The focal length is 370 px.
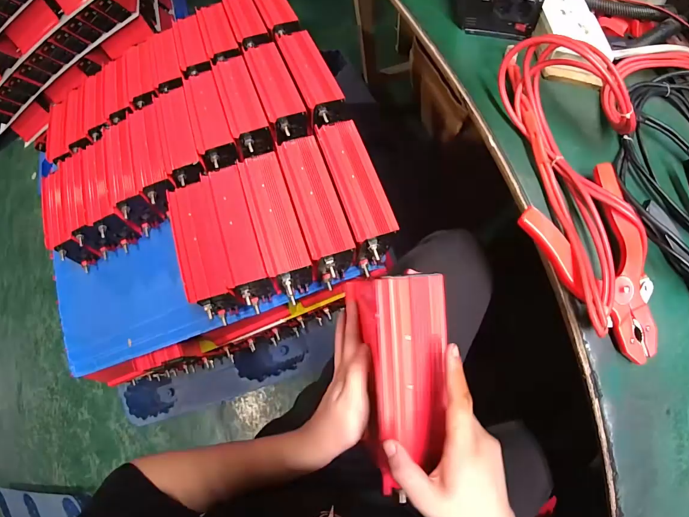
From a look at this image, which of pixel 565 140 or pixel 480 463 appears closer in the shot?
pixel 480 463

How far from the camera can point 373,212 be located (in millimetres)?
536

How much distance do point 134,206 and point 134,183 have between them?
0.05 m

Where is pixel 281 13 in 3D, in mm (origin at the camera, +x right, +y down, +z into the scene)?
(-128, -508, 639)

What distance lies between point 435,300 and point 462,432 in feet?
0.39

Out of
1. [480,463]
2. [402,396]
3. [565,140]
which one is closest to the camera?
[480,463]

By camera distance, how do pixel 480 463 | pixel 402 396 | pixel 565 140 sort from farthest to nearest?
pixel 565 140, pixel 402 396, pixel 480 463

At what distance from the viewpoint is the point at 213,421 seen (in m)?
1.05

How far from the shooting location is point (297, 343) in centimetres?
108.9

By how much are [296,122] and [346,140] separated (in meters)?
0.11

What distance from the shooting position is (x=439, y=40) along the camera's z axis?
1.318ft

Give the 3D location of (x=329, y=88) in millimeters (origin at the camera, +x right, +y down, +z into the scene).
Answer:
(-24, -288, 583)

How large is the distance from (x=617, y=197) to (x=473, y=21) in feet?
0.91

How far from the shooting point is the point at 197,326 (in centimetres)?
68.1

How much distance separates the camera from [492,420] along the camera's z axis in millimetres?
987

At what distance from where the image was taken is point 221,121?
602 mm

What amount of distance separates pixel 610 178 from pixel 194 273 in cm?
57.6

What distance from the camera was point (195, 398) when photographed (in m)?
1.01

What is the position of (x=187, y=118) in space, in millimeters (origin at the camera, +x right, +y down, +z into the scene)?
(-291, -262, 613)

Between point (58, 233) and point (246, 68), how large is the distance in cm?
51.6

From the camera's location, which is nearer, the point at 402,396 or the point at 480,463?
the point at 480,463

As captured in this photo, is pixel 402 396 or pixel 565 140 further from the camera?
pixel 565 140

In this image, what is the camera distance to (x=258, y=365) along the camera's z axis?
1.01 m
